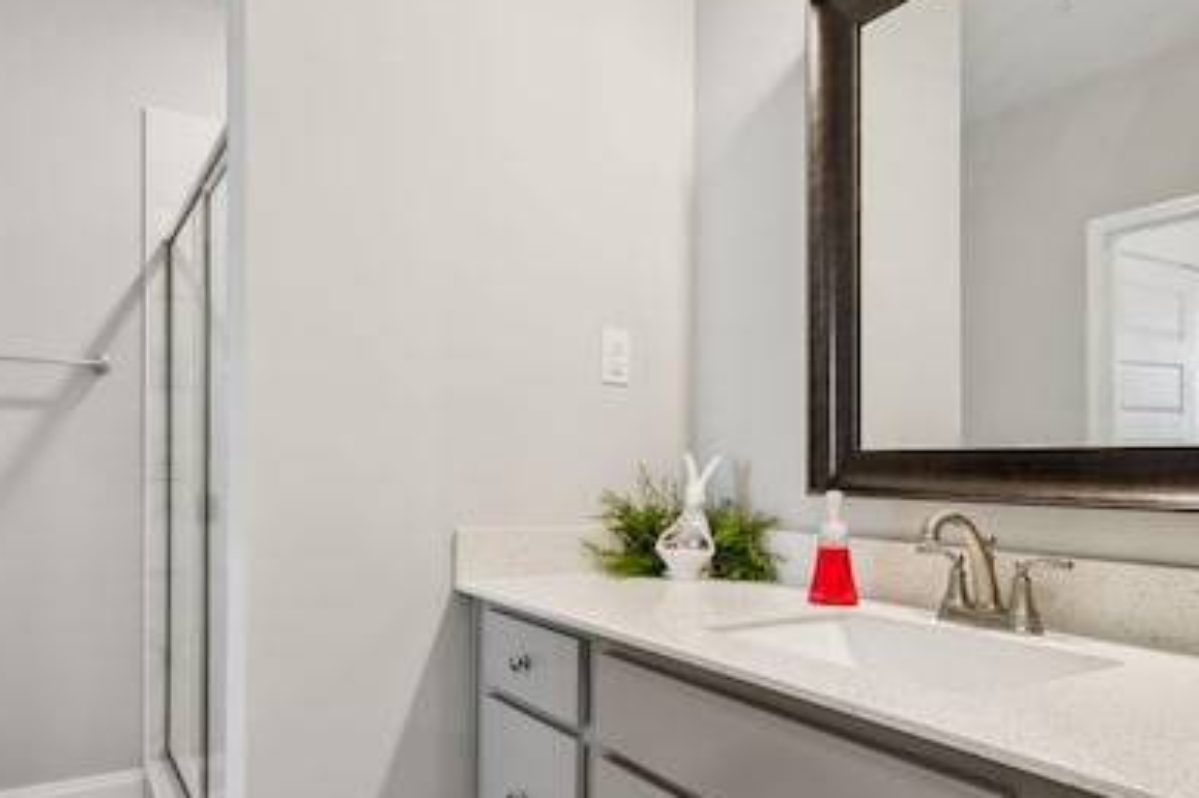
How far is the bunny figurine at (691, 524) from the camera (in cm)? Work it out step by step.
Endpoints: (691, 453), (683, 580)
Real size ≈ 24.6 cm
Apparent size = √((691 − 683)² + (580 − 453)²) = 127 px
Focal length ≈ 870 px
Distance = focal length × real size ÷ apparent size = 870 × 24.6 ÷ 127 = 168.5 cm
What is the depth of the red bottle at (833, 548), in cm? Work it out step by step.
Endpoints: (834, 489), (833, 607)
Real size ≈ 19.7 cm
Apparent size = √((834 − 833)² + (607 − 489)²) = 118 px
Distance = focal length × real size ÷ apparent size = 870 × 19.7 ÷ 118 = 145.2 cm
